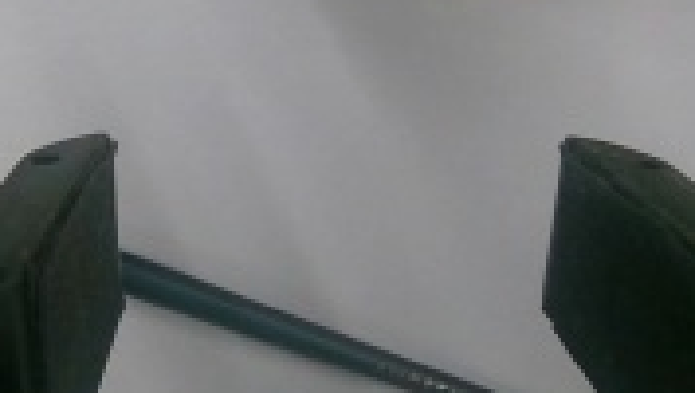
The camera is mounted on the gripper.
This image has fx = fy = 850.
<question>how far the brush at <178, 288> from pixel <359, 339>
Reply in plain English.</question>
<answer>Estimated: 0.039 meters.</answer>
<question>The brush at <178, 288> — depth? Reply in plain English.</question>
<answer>Roughly 0.170 meters from the viewpoint.</answer>
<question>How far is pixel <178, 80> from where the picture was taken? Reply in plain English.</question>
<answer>Estimated at 0.181 meters.</answer>
